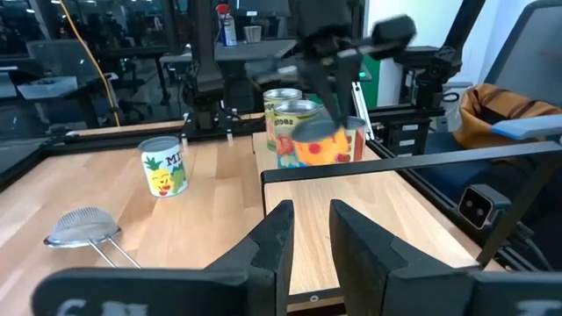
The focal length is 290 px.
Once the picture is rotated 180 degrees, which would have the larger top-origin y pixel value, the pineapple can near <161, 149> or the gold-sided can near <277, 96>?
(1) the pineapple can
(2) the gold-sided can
2

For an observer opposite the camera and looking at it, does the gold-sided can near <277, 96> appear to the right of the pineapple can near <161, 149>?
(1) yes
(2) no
2

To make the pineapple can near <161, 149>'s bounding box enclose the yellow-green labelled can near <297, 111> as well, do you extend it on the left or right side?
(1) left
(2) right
2

